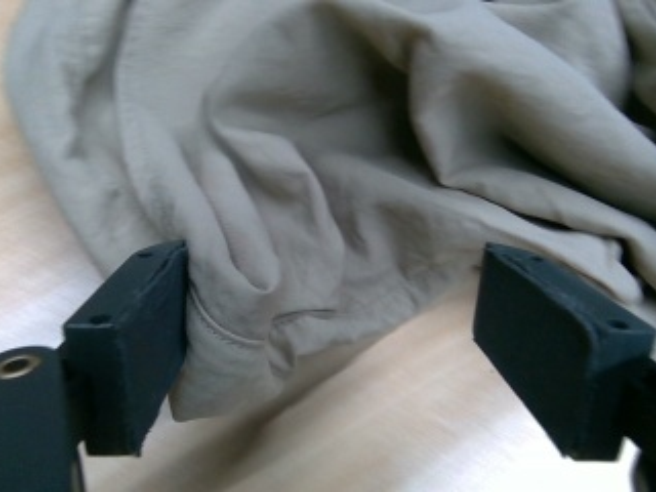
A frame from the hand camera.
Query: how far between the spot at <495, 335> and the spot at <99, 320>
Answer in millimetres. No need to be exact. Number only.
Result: 76
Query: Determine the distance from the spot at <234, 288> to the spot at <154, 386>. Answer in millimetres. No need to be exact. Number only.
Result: 26
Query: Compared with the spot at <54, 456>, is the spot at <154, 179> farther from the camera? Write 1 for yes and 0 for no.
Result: 1
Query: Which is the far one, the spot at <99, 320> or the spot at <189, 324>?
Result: spot at <189, 324>
